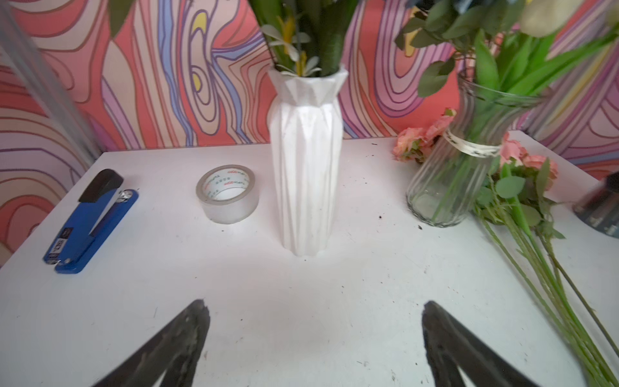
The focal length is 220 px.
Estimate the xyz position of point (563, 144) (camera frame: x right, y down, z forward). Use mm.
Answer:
(707, -121, 603)

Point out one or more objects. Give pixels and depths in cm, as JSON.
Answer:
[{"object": "white vase", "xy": [306, 167], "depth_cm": 21.9}]

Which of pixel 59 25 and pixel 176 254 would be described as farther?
pixel 59 25

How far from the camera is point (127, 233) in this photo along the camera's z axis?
351 mm

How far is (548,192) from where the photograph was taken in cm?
45.7

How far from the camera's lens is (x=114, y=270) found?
30.8cm

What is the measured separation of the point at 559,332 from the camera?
27.0 centimetres

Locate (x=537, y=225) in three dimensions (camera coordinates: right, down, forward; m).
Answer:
(0.376, 0.054, 0.358)

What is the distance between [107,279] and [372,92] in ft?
1.995

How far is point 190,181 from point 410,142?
1.544 feet

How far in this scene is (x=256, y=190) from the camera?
0.383m

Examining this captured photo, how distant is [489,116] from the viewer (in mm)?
262

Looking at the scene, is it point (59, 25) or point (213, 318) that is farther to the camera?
point (59, 25)

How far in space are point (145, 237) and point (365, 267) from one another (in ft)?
1.147

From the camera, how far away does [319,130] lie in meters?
0.201

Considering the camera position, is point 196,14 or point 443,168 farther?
point 196,14

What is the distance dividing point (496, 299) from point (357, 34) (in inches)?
19.95

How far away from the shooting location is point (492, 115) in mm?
259
